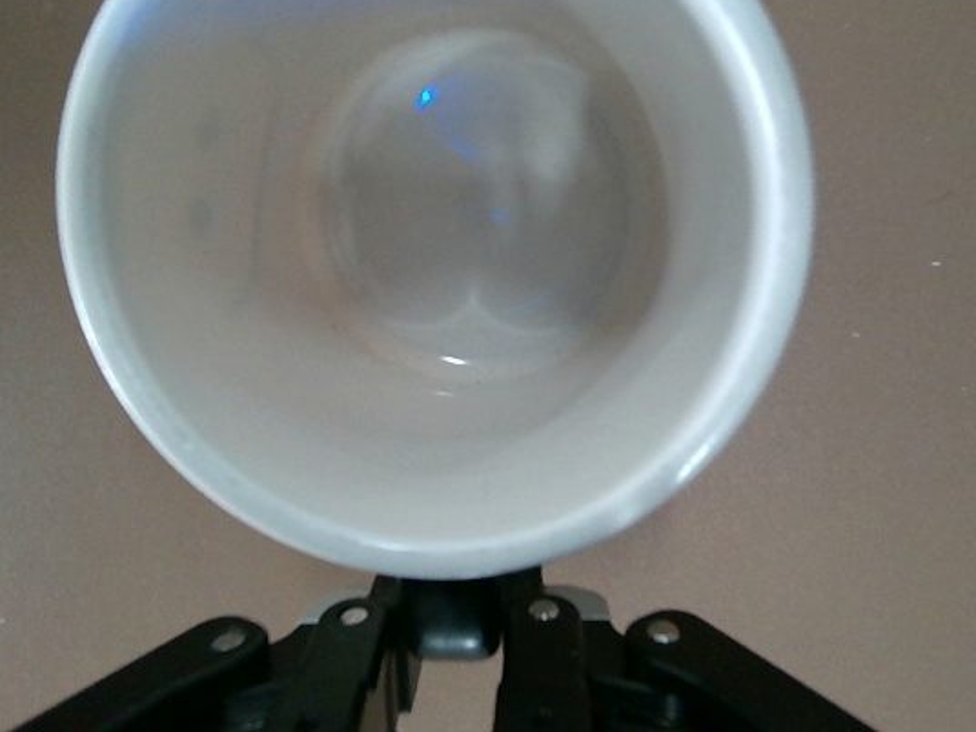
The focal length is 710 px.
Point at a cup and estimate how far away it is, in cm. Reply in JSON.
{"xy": [434, 159], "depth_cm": 17.1}
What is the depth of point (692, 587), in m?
0.18
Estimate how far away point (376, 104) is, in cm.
16.9
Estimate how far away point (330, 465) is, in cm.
10.5
